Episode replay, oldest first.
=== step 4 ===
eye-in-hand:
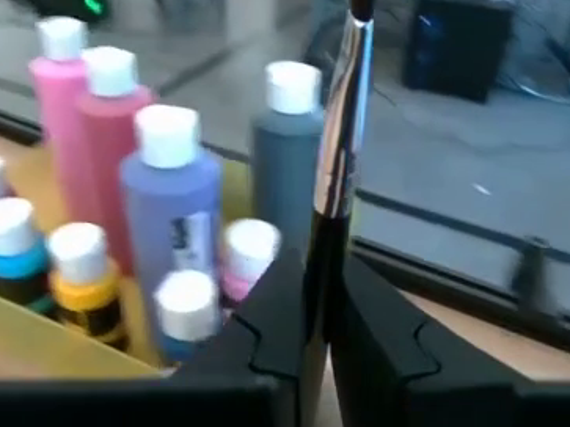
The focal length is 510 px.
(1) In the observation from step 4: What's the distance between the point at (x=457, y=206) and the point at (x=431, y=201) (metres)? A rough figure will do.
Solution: about 0.1 meters
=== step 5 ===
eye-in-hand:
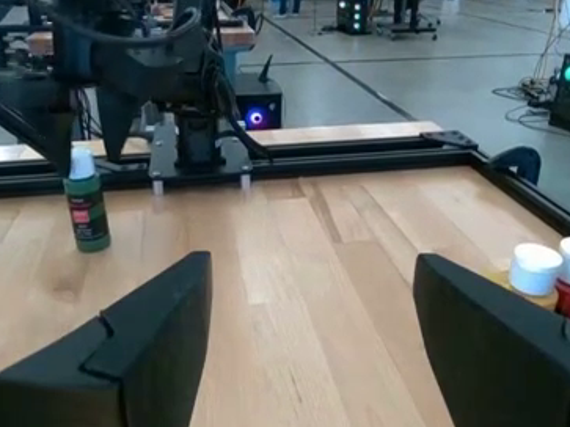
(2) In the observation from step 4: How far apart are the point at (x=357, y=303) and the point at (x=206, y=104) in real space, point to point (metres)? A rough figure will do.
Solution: about 2.5 meters
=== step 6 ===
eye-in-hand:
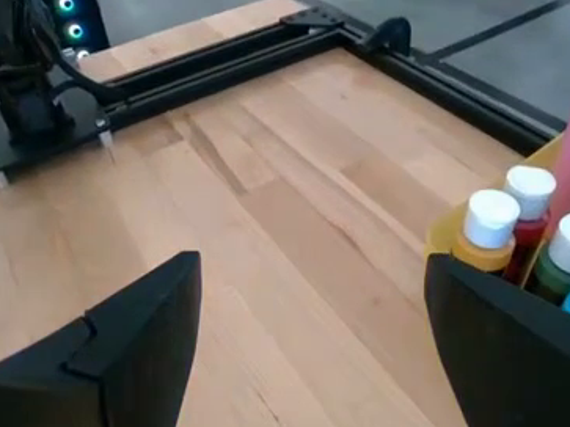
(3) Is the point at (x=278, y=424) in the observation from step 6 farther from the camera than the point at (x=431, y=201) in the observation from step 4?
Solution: nope
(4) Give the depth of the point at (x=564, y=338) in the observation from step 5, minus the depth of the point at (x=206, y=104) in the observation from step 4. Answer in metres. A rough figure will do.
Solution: -2.4 meters
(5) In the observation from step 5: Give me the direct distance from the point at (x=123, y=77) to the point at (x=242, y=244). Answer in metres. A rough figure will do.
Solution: about 0.2 meters
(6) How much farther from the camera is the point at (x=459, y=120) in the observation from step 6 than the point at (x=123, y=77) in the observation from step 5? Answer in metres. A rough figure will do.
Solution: 0.1 meters
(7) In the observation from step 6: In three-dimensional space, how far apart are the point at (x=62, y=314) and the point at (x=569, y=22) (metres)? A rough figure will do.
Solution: about 2.7 meters
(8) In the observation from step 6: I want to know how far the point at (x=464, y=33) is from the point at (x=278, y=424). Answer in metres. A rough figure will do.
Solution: about 2.5 meters
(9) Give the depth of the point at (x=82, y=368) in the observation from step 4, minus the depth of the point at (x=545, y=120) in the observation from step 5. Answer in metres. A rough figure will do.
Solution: -3.3 meters
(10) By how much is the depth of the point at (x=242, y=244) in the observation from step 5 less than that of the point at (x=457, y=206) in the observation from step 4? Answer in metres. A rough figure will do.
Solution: 1.4 meters
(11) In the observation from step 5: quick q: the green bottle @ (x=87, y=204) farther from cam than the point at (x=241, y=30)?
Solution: nope
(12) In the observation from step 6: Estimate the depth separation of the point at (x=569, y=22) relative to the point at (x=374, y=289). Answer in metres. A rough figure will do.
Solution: about 2.0 meters
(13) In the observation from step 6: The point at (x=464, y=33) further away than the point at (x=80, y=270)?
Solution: yep
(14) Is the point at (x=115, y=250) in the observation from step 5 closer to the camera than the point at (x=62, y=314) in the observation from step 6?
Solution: nope
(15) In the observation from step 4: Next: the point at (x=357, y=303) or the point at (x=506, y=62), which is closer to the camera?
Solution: the point at (x=357, y=303)
